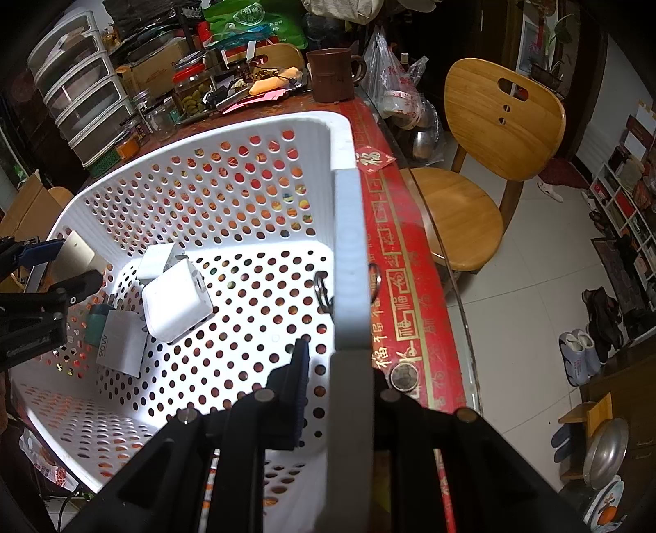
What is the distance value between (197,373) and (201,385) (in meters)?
0.011

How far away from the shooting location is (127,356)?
6.61 inches

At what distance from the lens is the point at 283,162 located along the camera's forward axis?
0.165 meters

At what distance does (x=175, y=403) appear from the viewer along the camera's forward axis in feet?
0.548

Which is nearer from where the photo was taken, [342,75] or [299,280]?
[299,280]

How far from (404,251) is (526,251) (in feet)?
4.276

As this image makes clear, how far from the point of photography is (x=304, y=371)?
0.333 feet

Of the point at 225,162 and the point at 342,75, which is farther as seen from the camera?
the point at 342,75

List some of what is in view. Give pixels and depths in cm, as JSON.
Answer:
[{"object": "wooden chair", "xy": [484, 164], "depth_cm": 63.6}]

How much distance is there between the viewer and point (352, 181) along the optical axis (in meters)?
0.090

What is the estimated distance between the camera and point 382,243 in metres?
0.232

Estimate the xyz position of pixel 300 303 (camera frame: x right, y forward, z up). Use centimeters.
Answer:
(-2.0, 20.0, -1.8)

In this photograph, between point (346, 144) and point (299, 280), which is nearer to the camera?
point (346, 144)

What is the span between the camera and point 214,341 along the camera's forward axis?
191 mm

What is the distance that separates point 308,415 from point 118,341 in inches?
7.26

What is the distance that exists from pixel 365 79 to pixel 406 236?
662 millimetres

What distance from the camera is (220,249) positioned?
23.6cm

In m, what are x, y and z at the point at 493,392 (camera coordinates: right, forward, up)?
(0.656, 0.747, -0.432)
